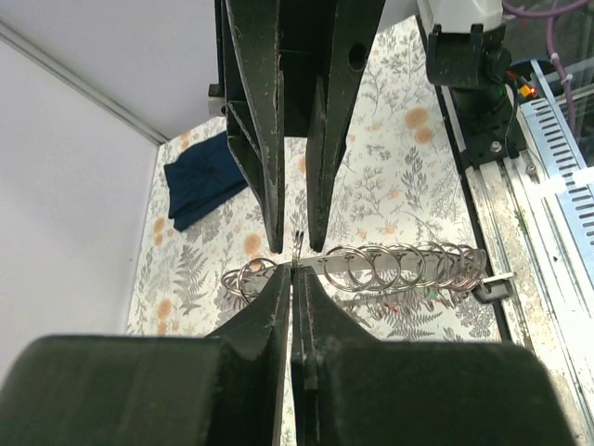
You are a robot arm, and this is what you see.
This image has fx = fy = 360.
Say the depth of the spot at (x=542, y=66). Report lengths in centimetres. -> 50.7 centimetres
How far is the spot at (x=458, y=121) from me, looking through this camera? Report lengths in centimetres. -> 53.2 centimetres
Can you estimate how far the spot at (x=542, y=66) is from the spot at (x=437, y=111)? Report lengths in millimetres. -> 148 millimetres
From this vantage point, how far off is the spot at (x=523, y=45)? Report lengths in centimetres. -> 53.5 centimetres
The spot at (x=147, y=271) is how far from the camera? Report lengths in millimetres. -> 804 millimetres
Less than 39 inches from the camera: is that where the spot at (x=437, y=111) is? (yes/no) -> Yes
